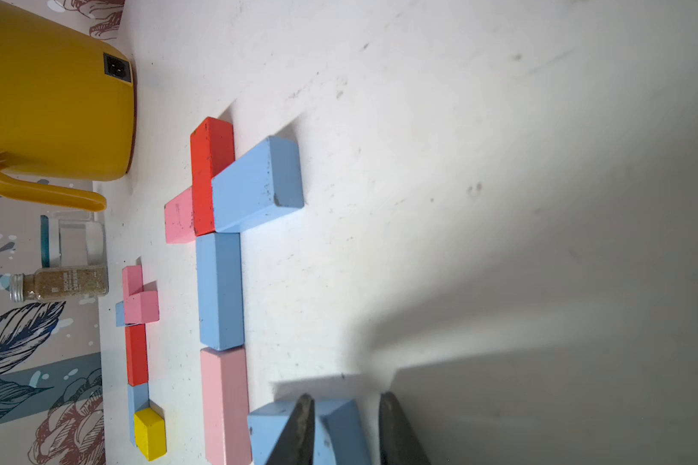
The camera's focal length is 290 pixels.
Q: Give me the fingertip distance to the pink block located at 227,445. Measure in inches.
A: The pink block located at 227,445 is 3.9 in away.
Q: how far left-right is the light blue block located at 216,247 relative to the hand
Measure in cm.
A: 7.3 cm left, roughly.
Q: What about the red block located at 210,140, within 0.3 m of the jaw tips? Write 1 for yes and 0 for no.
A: 1
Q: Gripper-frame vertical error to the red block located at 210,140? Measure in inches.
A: Shift 2.6 in up.
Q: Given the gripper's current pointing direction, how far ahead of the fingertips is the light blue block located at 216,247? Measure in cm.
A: About 7.8 cm along the axis.
